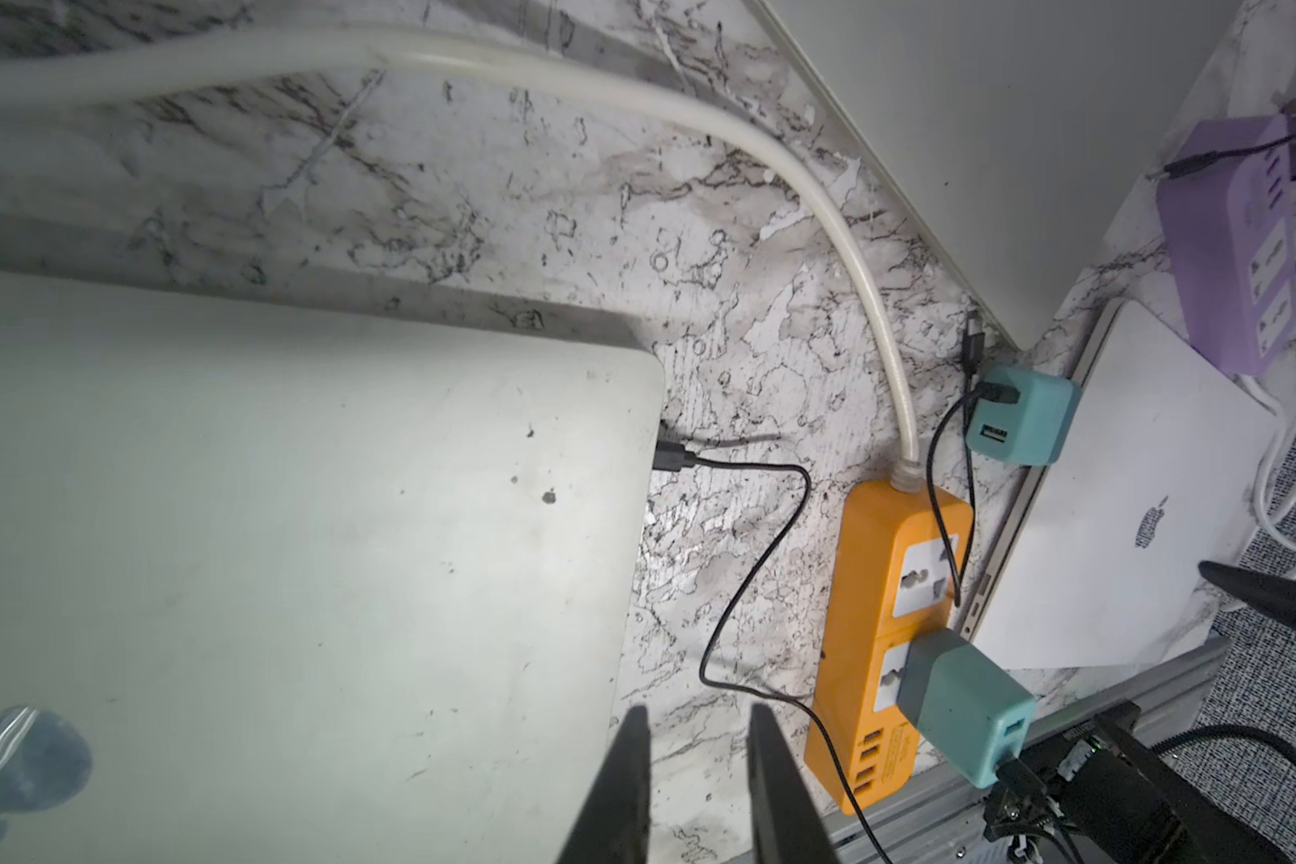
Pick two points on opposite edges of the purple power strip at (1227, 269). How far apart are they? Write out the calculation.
True span ≈ 15.2 cm
Edges: (1227, 118), (1227, 375)
Apparent span = 375 − 118 = 257 px
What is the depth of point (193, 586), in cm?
13.1
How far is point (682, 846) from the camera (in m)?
0.269
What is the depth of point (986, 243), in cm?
21.8
